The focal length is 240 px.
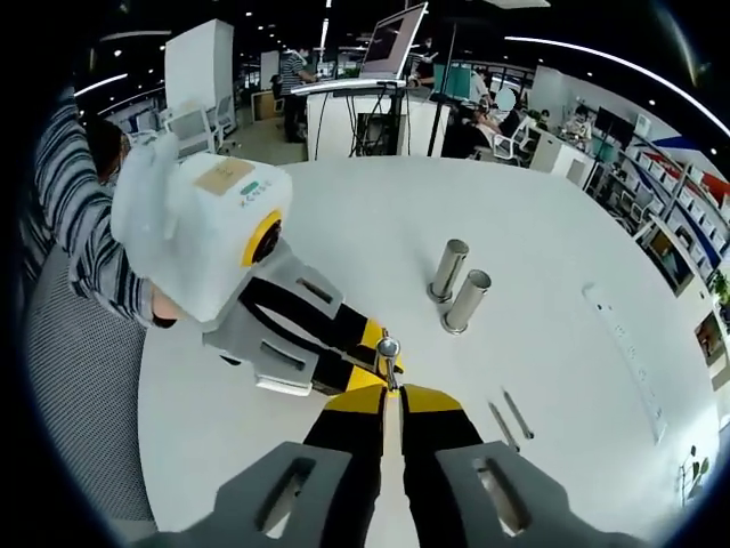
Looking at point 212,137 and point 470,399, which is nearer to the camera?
point 470,399

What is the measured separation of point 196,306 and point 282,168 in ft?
1.440

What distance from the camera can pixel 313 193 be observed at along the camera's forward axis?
356 millimetres

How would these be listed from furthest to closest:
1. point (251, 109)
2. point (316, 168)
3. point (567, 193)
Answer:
point (251, 109) → point (567, 193) → point (316, 168)

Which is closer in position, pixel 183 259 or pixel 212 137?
pixel 183 259

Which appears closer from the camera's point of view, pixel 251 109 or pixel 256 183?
pixel 256 183

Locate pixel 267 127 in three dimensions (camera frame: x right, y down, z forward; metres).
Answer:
(-2.096, -2.840, 3.510)

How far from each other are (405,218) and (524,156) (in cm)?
354.4

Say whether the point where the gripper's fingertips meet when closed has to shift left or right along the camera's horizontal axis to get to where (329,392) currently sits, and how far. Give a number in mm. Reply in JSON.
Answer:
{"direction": "left", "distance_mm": 34}

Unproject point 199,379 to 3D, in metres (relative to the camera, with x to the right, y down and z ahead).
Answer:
(-0.156, 0.087, 0.152)

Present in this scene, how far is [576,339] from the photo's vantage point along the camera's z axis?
0.688 feet

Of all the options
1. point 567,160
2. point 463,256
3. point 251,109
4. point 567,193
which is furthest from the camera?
point 251,109

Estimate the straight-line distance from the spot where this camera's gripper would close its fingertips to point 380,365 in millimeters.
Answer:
19

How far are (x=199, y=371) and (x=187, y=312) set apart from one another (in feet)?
0.423

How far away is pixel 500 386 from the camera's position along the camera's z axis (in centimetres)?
17.6

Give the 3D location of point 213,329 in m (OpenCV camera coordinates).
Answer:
(-0.081, 0.024, 0.097)

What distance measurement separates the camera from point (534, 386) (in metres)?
0.175

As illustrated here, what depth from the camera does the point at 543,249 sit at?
0.319 meters

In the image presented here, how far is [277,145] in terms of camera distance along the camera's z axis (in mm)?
2729

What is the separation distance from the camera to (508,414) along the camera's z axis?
158 mm

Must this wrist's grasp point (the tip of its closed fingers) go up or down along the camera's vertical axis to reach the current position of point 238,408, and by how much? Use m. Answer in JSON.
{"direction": "down", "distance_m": 0.038}

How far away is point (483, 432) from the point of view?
0.149 metres

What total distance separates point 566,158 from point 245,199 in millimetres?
3582

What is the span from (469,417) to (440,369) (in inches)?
1.90

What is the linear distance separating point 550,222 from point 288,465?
0.529 m

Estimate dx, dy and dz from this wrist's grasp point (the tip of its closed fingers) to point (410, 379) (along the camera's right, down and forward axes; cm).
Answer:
(2.0, 1.8, 5.4)

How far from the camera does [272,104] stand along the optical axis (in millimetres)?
3397
